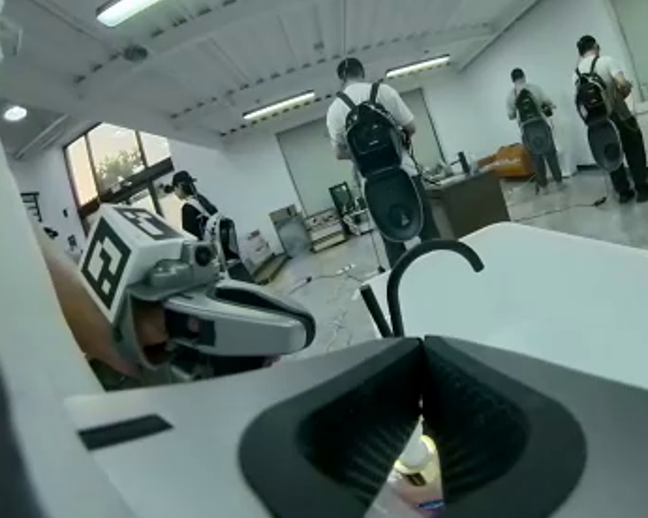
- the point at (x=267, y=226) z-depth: 538 cm
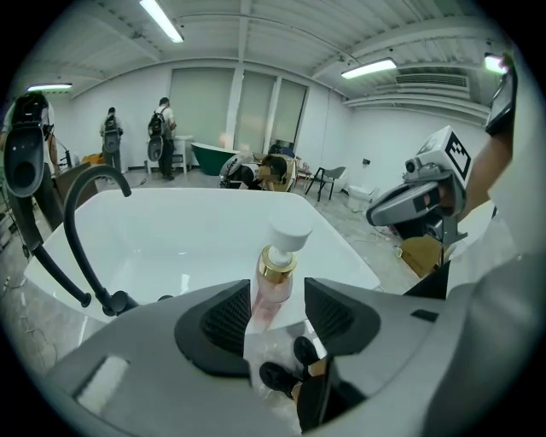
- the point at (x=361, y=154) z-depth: 275 cm
